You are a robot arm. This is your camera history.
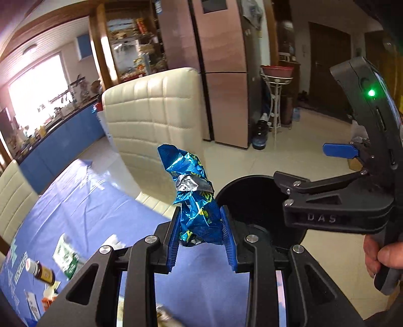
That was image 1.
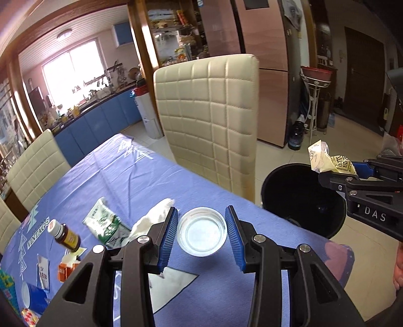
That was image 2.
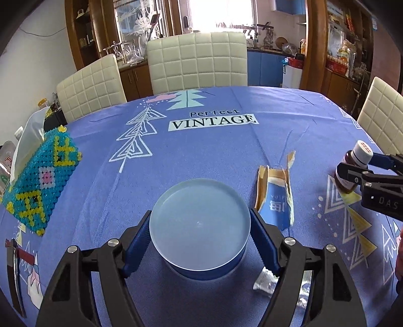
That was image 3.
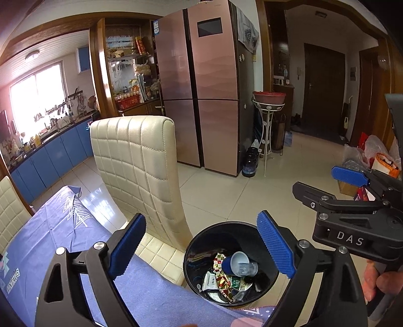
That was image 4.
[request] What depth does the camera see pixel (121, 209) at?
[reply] 0.600 metres
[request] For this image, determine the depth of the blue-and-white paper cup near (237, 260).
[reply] 0.424 metres
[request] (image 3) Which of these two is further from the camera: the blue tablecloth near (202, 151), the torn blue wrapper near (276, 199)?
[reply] The blue tablecloth
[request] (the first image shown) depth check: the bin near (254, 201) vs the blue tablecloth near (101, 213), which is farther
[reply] The bin
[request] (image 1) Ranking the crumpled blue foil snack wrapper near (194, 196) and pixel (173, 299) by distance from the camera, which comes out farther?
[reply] Pixel (173, 299)
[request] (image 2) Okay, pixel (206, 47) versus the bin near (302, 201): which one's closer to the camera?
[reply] The bin near (302, 201)
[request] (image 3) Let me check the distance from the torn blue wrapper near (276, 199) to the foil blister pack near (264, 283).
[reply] 0.091 metres
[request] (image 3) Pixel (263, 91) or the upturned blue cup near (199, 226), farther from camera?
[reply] Pixel (263, 91)
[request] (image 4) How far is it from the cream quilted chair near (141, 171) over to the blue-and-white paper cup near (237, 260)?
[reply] 0.391 metres
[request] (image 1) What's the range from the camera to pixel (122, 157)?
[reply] 0.558 metres
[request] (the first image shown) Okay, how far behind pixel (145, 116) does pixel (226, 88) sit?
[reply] 0.836 metres
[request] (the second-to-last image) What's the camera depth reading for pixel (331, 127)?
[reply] 0.250 metres
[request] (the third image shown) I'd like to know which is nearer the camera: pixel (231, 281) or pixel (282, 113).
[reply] Pixel (231, 281)
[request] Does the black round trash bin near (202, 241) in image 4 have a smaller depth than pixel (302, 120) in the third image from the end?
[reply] Yep
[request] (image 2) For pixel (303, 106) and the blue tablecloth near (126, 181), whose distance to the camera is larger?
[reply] Pixel (303, 106)
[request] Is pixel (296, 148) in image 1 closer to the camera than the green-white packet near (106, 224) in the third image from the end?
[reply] Nope
